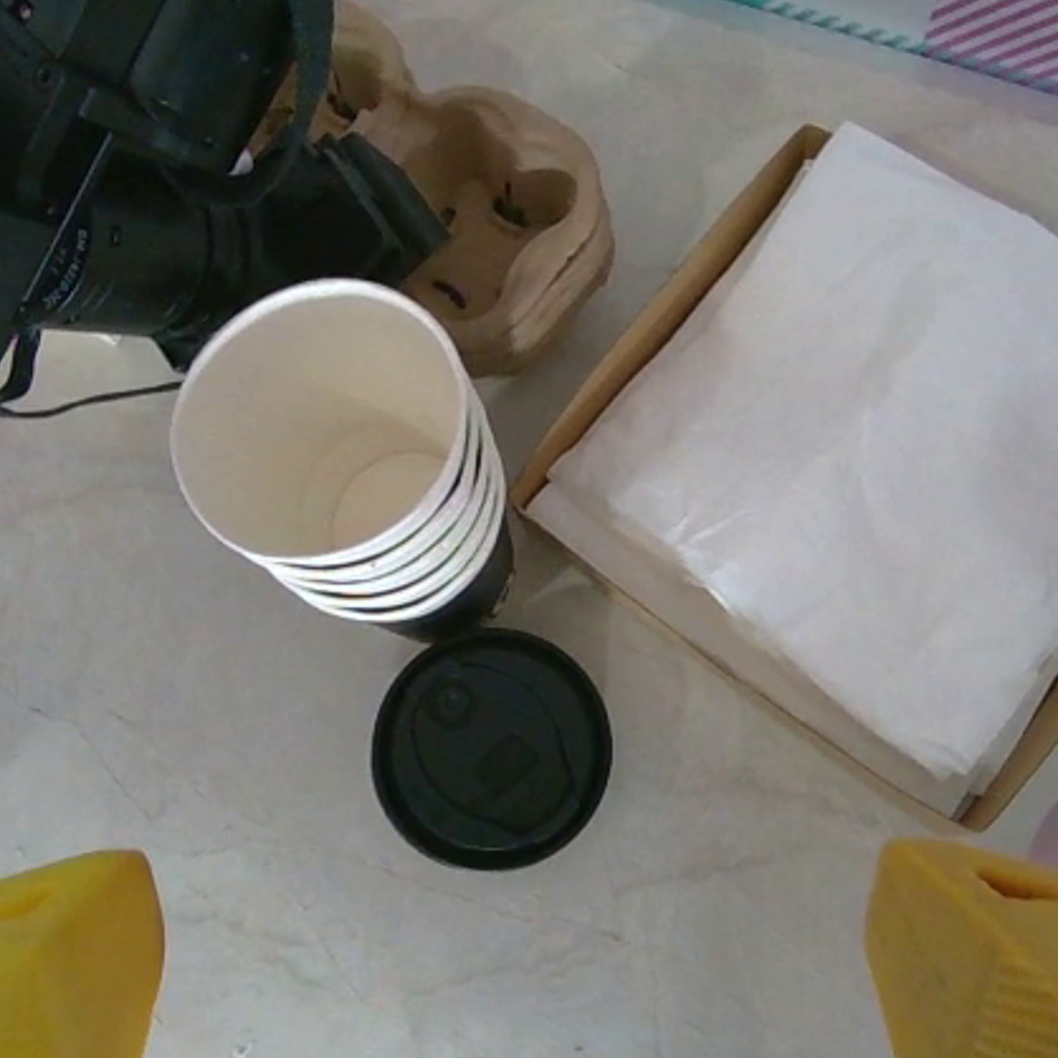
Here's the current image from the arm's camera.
Looking at the gripper camera image, is the round black lid narrower than 0.047 m?
No

For the brown pulp cup carrier to reach the round black lid, which vertical direction in the image does it need to move?
down

